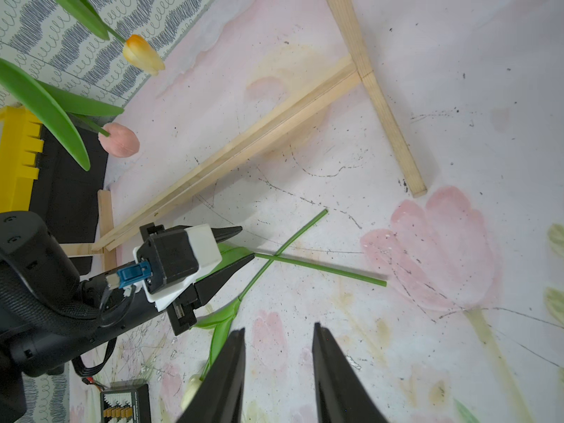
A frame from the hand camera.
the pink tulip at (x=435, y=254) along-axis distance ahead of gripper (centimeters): 11.3
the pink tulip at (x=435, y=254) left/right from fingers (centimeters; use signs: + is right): +14.3
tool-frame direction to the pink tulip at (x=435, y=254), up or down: down
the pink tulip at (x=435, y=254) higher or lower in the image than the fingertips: higher
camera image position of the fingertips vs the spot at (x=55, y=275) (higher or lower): lower
